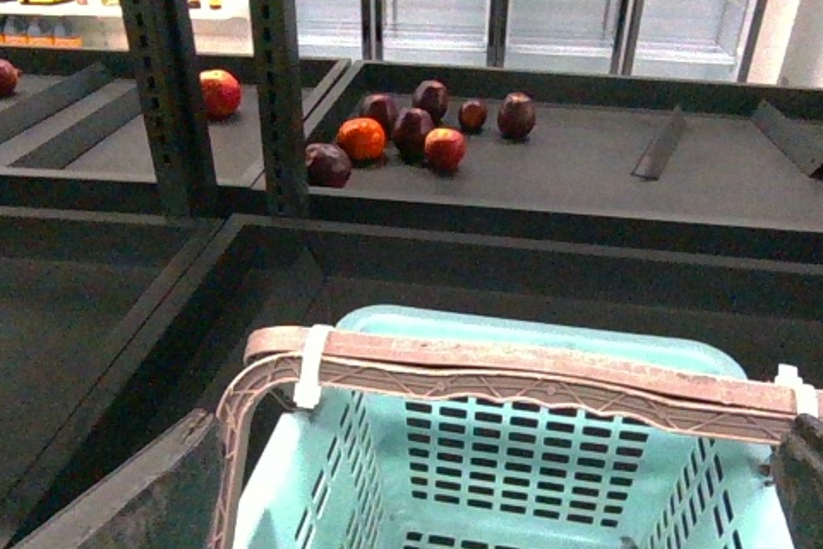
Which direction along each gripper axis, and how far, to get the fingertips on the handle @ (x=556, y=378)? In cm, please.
4.2 centimetres to the right; 10.2 centimetres down; 14.6 centimetres forward
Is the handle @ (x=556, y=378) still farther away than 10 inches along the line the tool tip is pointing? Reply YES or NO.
NO
